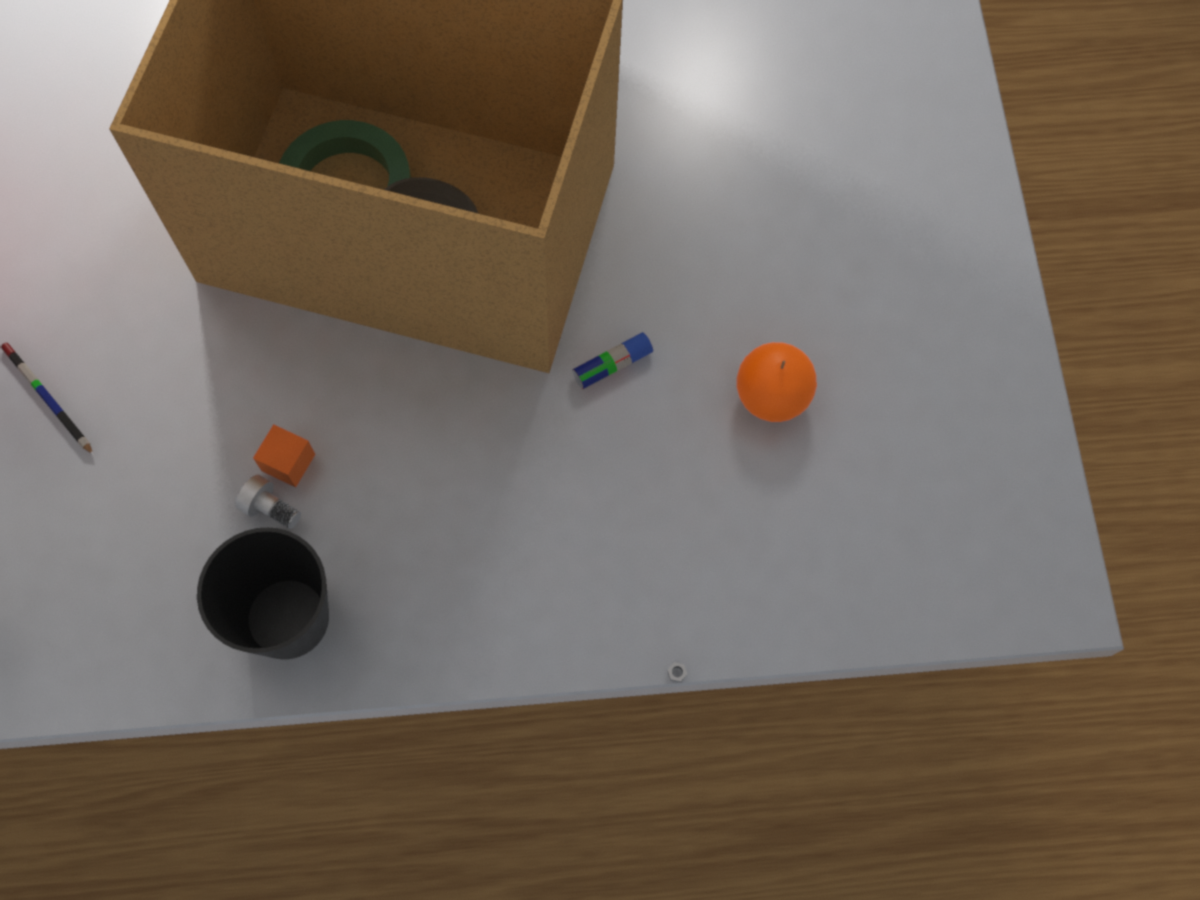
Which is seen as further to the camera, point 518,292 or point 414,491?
point 414,491

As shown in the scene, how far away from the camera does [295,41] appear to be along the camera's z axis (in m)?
1.09

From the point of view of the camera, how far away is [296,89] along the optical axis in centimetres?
115.4

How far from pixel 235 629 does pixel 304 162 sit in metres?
0.40

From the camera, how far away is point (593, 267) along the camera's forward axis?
43.58 inches

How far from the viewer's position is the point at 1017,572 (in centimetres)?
102.4

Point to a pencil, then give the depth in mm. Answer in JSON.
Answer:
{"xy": [47, 397], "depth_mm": 1051}

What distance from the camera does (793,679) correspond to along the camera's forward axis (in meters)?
1.01

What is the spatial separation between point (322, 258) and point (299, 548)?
8.46 inches

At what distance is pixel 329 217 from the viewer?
3.025 ft

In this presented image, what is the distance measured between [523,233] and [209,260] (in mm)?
311

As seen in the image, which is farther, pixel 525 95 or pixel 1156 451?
pixel 1156 451

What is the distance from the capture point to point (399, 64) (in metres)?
1.08

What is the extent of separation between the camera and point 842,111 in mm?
1164

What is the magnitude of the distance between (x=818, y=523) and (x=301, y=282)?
441mm

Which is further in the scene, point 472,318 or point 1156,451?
point 1156,451

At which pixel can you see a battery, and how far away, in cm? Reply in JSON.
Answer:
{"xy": [612, 360], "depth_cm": 105.9}

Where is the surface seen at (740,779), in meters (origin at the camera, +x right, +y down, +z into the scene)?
(0.165, 0.388, 1.578)

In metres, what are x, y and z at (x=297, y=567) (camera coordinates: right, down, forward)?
(-0.221, 0.086, 0.980)
